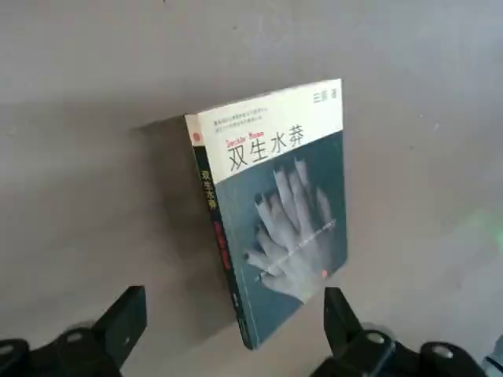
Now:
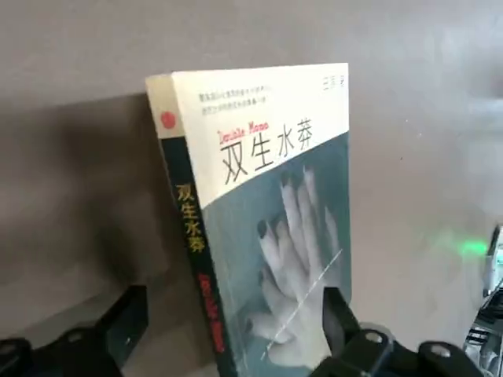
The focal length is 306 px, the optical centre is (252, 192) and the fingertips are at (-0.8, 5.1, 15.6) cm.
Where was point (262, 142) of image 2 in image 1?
[258, 144]
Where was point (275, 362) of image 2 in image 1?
[267, 285]
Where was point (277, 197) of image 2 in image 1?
[271, 179]
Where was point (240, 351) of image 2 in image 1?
[239, 270]
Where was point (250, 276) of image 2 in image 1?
[248, 226]
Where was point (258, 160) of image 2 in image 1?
[255, 155]
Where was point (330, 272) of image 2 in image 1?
[322, 235]
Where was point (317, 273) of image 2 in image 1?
[309, 234]
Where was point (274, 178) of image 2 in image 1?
[268, 167]
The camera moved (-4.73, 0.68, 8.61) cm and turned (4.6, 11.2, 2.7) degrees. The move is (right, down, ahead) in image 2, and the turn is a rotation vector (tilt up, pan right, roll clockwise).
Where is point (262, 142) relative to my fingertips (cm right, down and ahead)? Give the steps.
In image 1: (258, 144)
Lens distortion: small
Corrected for the turn = (258, 144) rotated by (-4.6, -11.2, -2.7) degrees = (196, 170)
Disparity in x = 196 - 262 = -66 px
Pixels from centre = 196 - 252 = -56 px
Depth = (focal length * move right - pixels from centre * move ahead) / disparity = (306 * (-4.73) - (-56) * 8.61) / (-66) = (-1447.38 - (-482.16)) / (-66) = -965.22 / (-66) = 14.6 cm
Right of the camera = (x - centre x) * depth / focal length = (262 - 252) * 14.6 / 306 = 0.5 cm
Down from the camera = (y - centre y) * depth / focal length = (142 - 192) * 14.6 / 306 = -2.4 cm
From the fingertips = (right, down, depth) - fingertips = (0.5, -2.4, 14.6) - (-0.8, 5.1, 15.6) = (1.3, -7.5, -1.0) cm
Between the fingers? no
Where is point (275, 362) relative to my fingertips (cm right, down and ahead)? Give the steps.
In image 1: (267, 285)
Lens distortion: small
Corrected for the turn = (267, 285) rotated by (-4.6, -11.2, -2.7) degrees = (212, 314)
Disparity in x = 212 - 275 = -63 px
Pixels from centre = 212 - 252 = -40 px
Depth = (focal length * move right - pixels from centre * move ahead) / disparity = (306 * (-4.73) - (-40) * 8.61) / (-63) = (-1447.38 - (-344.4)) / (-63) = -1102.98 / (-63) = 17.5 cm
Right of the camera = (x - centre x) * depth / focal length = (275 - 252) * 17.5 / 306 = 1.3 cm
Down from the camera = (y - centre y) * depth / focal length = (362 - 192) * 17.5 / 306 = 9.7 cm
From the fingertips = (right, down, depth) - fingertips = (1.3, 9.7, 17.5) - (-0.8, 5.1, 15.6) = (2.1, 4.6, 1.9) cm
Between the fingers? no
